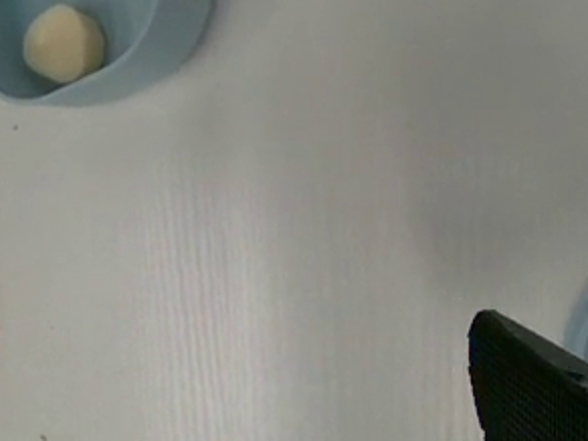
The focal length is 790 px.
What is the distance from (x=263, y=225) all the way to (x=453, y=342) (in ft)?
0.274

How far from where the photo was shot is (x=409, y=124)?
0.283 m

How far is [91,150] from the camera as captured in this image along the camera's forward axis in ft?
1.120

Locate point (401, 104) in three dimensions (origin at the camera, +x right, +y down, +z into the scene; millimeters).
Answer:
(38, -41, 284)

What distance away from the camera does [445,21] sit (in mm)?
275

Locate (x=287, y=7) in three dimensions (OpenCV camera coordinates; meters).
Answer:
(-0.003, -0.081, 0.299)

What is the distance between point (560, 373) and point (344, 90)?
0.635 feet

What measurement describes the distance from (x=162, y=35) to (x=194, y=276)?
98 millimetres

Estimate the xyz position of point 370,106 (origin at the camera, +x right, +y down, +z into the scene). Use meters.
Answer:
(0.027, -0.041, 0.288)

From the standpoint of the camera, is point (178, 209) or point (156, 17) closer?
point (156, 17)

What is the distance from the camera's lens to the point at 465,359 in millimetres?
281

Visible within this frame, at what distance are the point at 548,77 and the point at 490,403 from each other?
15.4cm

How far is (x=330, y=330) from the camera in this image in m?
0.301

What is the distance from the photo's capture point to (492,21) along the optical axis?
0.269 metres

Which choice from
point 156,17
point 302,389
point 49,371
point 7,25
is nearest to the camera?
point 156,17

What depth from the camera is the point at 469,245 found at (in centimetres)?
27.7

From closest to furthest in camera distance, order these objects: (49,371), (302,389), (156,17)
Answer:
(156,17) → (302,389) → (49,371)

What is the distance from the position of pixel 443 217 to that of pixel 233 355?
102 millimetres

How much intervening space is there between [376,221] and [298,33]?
0.077 m

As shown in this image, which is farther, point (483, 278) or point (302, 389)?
point (302, 389)

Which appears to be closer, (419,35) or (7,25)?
(419,35)

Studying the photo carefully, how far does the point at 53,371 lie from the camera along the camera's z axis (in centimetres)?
35.8

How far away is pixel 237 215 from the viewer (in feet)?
1.028
